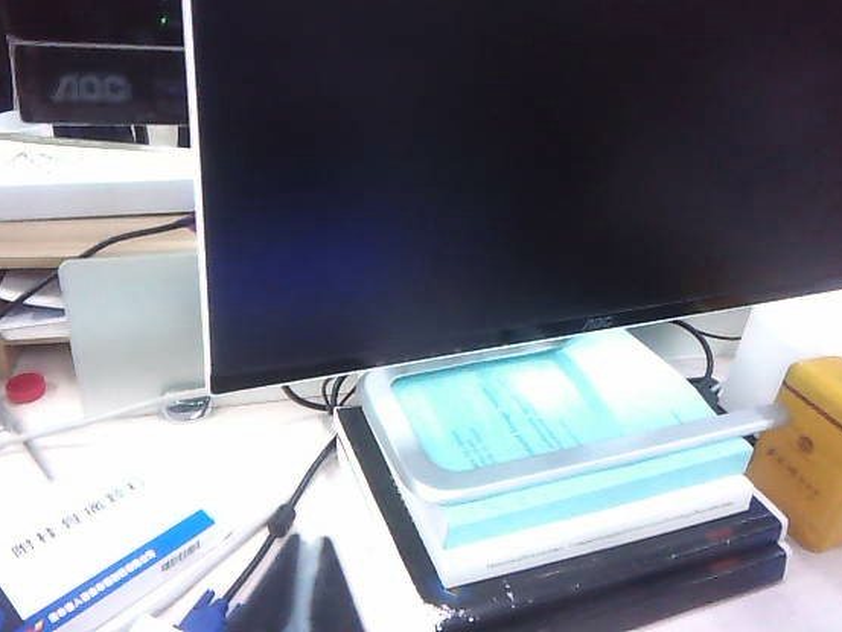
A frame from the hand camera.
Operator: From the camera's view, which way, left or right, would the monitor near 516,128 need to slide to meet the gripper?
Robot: left
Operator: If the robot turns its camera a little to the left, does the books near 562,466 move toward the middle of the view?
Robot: no
